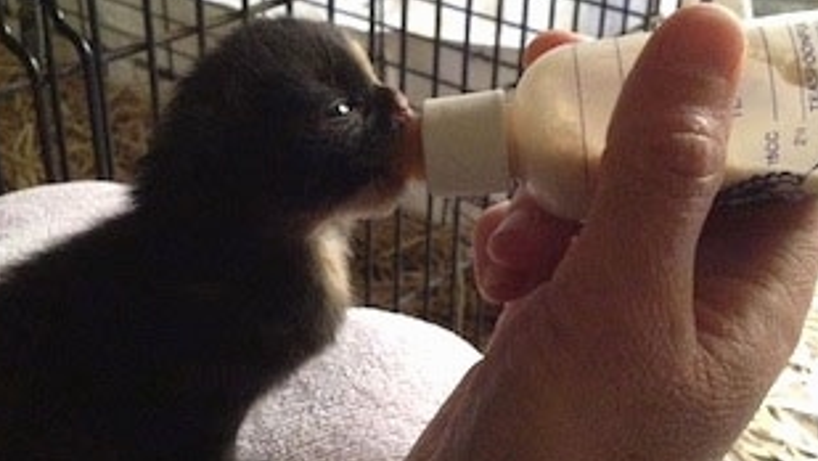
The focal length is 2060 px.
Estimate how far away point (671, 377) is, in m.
0.450
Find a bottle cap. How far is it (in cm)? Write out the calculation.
Pixel: (467, 144)
Opposite edges: (467, 94), (467, 194)
Size in pixels = 194 − 94 = 100 px
Actual size ≈ 2.3 cm
Distance from the camera = focal length × actual size / size in pixels = 2060 × 2.3 / 100 = 47.4 cm
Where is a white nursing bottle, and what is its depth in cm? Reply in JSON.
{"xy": [776, 123], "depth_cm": 45.3}
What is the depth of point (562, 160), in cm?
47.5
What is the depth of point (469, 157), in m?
0.476
